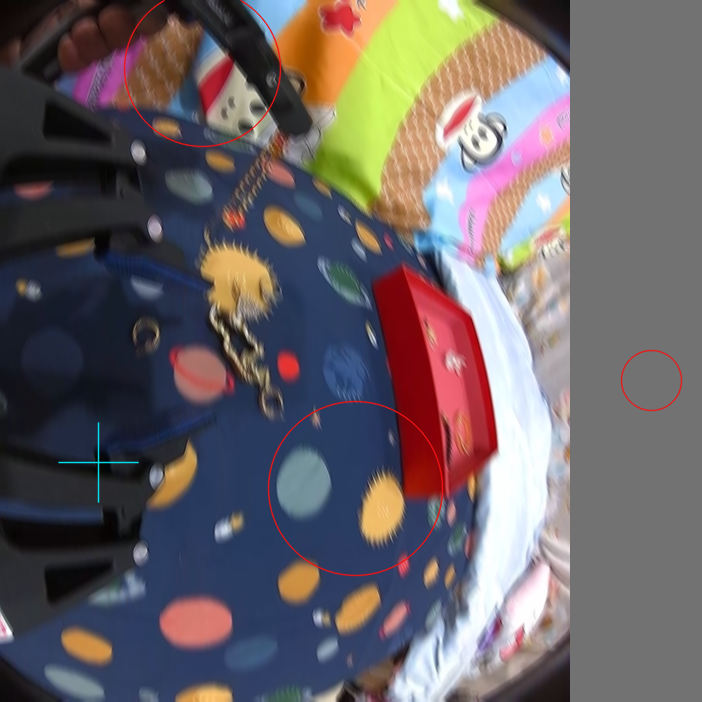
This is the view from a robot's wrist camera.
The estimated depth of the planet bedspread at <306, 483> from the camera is 18 centimetres.
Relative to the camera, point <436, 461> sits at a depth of 20 centimetres.
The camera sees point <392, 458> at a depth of 23 centimetres.
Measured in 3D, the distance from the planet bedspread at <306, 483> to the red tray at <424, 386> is 14 centimetres.
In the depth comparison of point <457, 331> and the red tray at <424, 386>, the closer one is the red tray at <424, 386>.
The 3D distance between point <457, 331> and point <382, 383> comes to 27 centimetres.
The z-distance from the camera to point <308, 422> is 20 centimetres.
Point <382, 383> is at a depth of 25 centimetres.
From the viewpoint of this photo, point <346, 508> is 19 centimetres away.
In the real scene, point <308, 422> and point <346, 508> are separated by 8 centimetres, point to point.
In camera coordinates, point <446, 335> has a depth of 39 centimetres.
